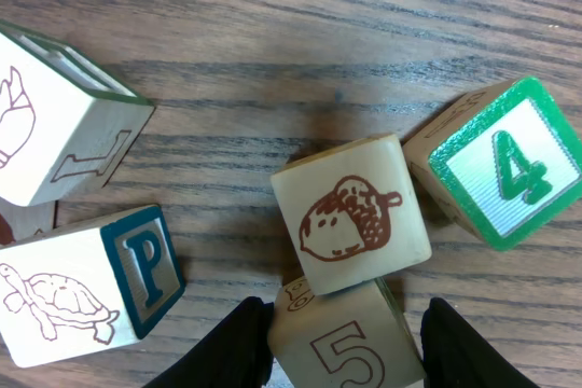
<question>Are my finger tips less than 4.5 centimetres off from the brown drawing @ (63,305)?</question>
<answer>No</answer>
<question>Tell me the sideways offset of the turtle cube @ (87,281) relative to the end effector. Use cm. No need to be exact. Spell it out.</question>
<answer>Left: six centimetres</answer>
